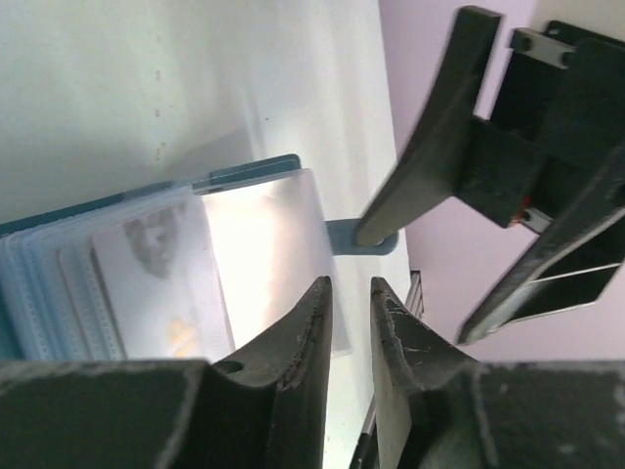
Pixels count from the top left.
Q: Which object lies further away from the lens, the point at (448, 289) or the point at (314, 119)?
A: The point at (448, 289).
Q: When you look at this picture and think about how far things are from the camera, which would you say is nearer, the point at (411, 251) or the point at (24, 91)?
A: The point at (24, 91).
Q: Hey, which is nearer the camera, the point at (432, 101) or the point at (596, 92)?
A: The point at (596, 92).
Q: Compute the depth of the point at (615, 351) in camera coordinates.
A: About 65.2 cm.
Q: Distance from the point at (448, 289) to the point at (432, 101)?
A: About 58.4 cm.
